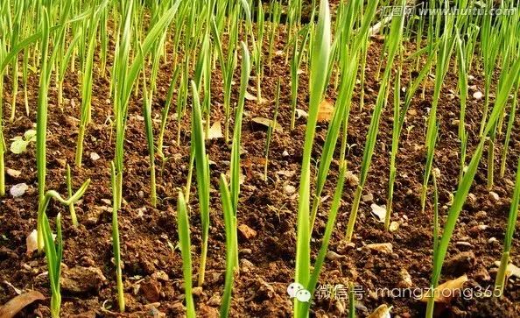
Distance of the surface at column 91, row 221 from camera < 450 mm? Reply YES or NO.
NO
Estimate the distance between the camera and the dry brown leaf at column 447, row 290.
Along the camera's viewing axis, the dry brown leaf at column 447, row 290 is 676 mm out.
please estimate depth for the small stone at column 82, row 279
The depth of the small stone at column 82, row 279 is 689 mm.
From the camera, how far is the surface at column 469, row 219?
The camera sees the surface at column 469, row 219 at a depth of 787 mm.
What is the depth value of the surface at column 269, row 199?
Seen from the camera, the surface at column 269, row 199 lies at a depth of 803 mm.
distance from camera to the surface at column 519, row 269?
The camera depth at the surface at column 519, row 269 is 703 mm.
